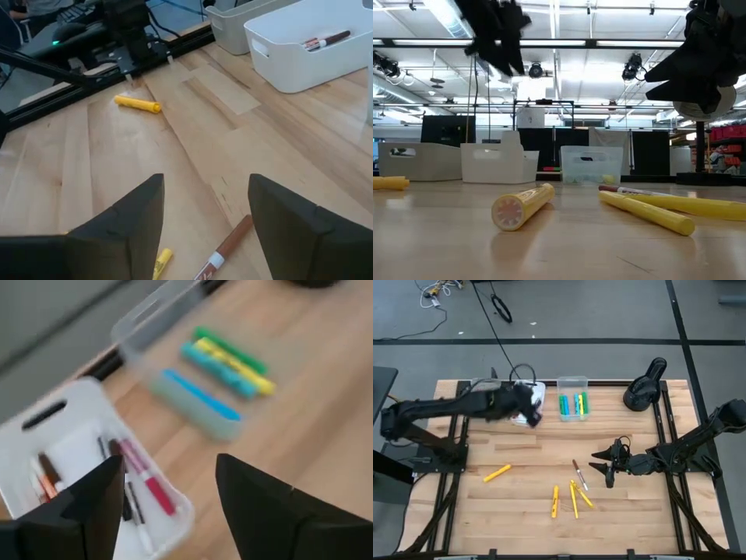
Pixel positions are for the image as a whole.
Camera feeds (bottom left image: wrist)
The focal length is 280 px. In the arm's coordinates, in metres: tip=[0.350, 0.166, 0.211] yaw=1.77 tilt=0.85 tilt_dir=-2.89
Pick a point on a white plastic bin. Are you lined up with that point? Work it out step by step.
White plastic bin: pixel (9, 449)
Spot straight below the gripper: (169, 534)
Offset right in the picture: about -0.175 m
Offset up in the picture: about 0.083 m
Picture right, in the arm's axes = (cos(yaw), sin(yaw)) = (cos(1.77), sin(1.77)) = (-0.198, 0.980)
Picture up, in the arm's axes = (-sin(yaw), cos(yaw)) = (-0.980, -0.198)
Move = offset right * picture right + offset up * picture up = -0.175 * (-0.198, 0.980) + 0.083 * (-0.980, -0.198) = (-0.047, -0.188) m
Target = tip + move = (0.350, 0.166) + (-0.047, -0.188) = (0.303, -0.022) m
Length of the move = sqrt((-0.047)^2 + (-0.188)^2) = 0.194 m
Lined up (within 0.02 m)? 0.194 >= 0.02, so no
